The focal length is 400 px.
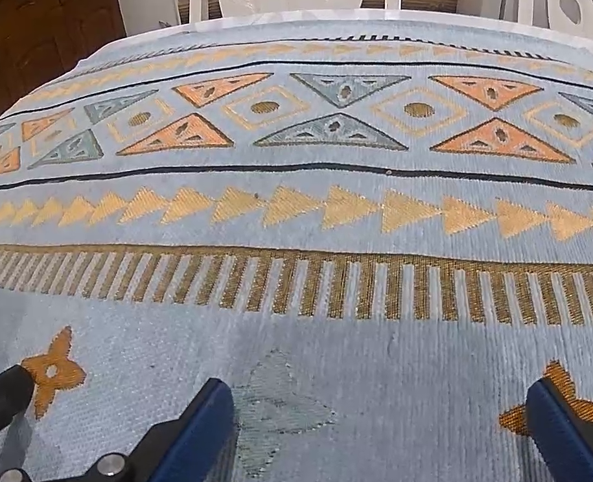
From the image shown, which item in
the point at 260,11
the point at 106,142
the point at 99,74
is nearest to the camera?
the point at 106,142

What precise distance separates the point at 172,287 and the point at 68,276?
0.216 feet

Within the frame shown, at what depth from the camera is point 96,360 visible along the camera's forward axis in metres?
0.144

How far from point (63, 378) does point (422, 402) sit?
141 millimetres

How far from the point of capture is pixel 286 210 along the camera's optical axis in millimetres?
187

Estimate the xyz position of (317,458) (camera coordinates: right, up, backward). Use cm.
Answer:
(0.4, -6.6, -10.9)

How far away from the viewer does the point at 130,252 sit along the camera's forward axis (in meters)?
0.182

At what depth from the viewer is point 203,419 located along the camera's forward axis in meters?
0.094

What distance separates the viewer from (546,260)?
14.6cm

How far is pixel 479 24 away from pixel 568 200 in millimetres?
364

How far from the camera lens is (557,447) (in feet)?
0.239

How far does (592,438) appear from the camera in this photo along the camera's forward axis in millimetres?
62

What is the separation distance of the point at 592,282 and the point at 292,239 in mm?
131

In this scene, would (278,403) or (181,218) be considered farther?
(181,218)

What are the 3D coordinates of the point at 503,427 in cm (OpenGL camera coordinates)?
(6.4, -5.9, -10.5)

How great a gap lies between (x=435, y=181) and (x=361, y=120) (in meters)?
0.070

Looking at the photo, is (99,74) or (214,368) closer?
(214,368)

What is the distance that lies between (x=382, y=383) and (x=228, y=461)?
0.057m

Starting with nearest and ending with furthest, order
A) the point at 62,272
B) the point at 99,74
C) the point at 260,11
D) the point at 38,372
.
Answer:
1. the point at 38,372
2. the point at 62,272
3. the point at 99,74
4. the point at 260,11

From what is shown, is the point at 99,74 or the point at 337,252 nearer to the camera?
the point at 337,252

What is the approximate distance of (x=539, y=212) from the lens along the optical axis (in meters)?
0.166

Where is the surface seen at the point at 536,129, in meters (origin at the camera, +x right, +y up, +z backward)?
(0.145, 0.074, -0.210)

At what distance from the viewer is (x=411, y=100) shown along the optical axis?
24.4 centimetres
